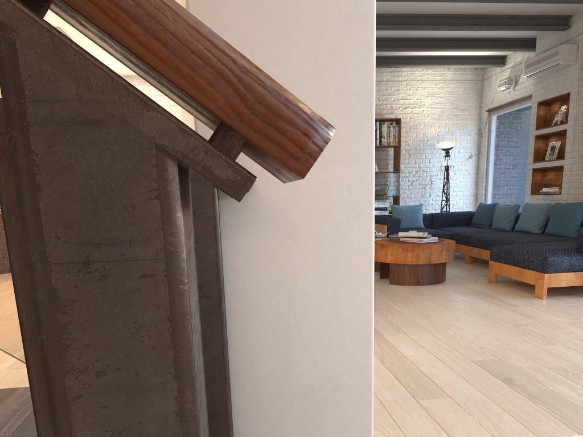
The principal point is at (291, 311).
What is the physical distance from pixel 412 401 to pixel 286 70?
1711 mm

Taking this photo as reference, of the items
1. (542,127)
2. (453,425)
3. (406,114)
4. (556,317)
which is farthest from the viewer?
(406,114)

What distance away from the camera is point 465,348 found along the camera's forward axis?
321 centimetres

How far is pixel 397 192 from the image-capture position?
8534mm

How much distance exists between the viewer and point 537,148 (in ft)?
22.9

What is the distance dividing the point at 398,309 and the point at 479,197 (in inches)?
220

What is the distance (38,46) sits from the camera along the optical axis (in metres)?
0.26

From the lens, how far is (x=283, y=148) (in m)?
0.27

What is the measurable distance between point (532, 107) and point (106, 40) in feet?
26.3

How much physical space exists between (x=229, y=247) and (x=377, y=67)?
27.0 ft

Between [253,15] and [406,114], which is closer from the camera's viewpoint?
[253,15]

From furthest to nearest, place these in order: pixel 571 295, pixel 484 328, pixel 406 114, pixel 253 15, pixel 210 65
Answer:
pixel 406 114, pixel 571 295, pixel 484 328, pixel 253 15, pixel 210 65

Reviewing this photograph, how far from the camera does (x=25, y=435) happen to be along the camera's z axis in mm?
341

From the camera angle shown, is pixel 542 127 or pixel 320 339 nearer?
pixel 320 339

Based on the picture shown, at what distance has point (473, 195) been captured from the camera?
903cm

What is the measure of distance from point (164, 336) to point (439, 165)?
9.32m

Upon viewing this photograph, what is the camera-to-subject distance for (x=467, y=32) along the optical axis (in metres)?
6.60

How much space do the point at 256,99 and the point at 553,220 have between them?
6592 millimetres

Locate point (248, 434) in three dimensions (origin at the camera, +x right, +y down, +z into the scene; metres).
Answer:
(-0.12, 0.35, 1.39)

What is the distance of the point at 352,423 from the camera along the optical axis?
1423 mm

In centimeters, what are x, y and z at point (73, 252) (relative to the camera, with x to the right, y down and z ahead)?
(-12, -3, 28)

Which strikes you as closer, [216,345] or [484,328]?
[216,345]

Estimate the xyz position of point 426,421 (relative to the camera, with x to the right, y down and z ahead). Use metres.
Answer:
(0.60, 0.49, 2.21)
